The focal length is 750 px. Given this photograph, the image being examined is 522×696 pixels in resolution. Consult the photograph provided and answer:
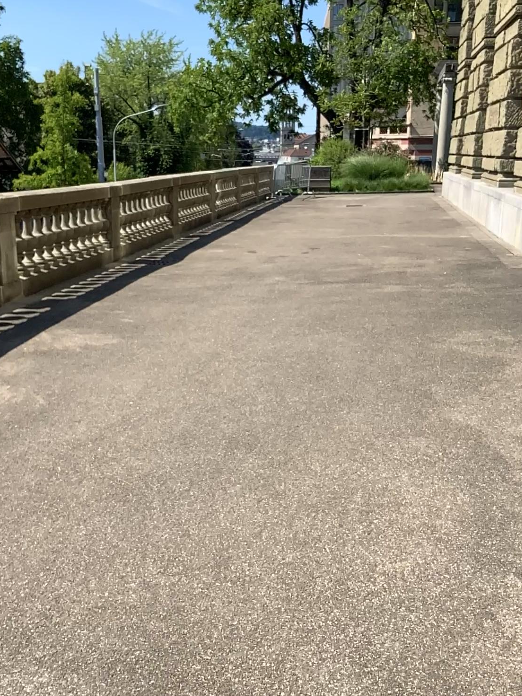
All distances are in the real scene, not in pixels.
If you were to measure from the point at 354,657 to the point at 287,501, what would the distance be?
3.36ft

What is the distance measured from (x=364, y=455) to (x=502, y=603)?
124 centimetres

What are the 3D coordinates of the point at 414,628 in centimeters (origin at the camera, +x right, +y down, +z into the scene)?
(49, 90, 244)

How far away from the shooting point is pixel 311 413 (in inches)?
170

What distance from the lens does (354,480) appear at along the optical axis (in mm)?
3476

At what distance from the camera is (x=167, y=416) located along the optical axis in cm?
427

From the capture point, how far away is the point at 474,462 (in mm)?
3631

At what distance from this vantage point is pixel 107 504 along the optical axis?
3222 millimetres

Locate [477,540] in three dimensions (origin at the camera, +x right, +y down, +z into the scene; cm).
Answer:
(84, 74, 295)

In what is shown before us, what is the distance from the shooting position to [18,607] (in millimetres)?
2533

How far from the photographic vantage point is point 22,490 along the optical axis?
3.35 metres

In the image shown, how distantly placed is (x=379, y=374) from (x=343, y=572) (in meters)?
2.34

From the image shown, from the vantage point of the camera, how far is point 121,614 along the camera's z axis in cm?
250

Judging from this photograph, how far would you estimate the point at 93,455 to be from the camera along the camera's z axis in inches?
147

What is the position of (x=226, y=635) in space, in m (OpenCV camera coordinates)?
(-0.11, 0.91, 2.41)

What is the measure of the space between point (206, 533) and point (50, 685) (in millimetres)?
949
